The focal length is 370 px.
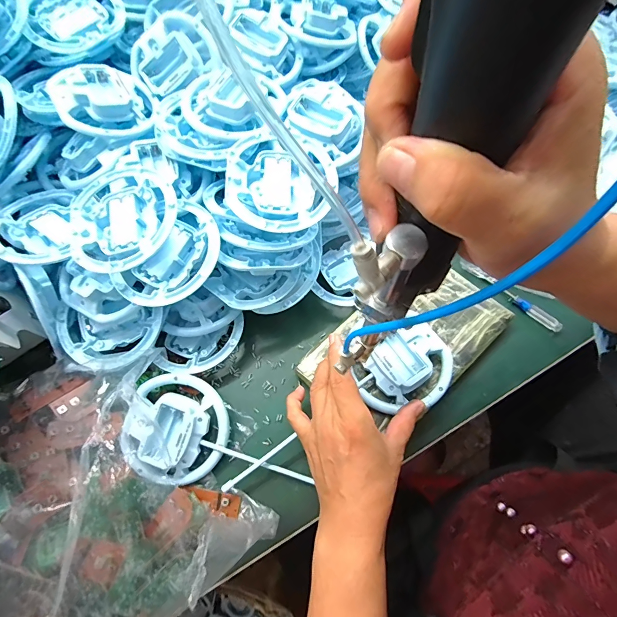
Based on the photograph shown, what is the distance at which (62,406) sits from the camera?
0.350 m

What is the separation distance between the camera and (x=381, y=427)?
0.352m

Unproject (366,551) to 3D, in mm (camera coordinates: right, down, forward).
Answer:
(42, 177, 268)

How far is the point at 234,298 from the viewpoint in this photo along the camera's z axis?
36.3cm

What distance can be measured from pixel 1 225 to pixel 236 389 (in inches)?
10.95

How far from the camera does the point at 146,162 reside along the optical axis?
1.249 ft

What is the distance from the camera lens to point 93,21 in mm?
405

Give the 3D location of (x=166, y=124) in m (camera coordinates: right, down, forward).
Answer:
(-0.140, -0.182, 0.363)

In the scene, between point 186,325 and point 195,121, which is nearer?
point 195,121

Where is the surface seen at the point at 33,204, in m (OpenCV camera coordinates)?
(-0.291, -0.110, 0.389)

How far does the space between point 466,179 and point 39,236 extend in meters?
0.401

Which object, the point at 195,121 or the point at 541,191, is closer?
the point at 541,191

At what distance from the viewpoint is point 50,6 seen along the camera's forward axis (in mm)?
399

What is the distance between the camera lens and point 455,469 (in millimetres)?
1035

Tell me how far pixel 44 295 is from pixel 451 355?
0.403 m

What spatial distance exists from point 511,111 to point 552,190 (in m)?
0.028

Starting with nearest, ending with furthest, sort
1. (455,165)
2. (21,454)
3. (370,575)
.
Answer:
(455,165) < (370,575) < (21,454)

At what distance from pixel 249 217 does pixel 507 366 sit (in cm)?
29.9

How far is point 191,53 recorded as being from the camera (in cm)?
39.0

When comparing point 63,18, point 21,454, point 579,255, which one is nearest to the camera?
point 579,255

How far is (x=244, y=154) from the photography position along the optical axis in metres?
0.375

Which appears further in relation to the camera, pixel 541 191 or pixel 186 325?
pixel 186 325

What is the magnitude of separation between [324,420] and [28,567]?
26.9cm
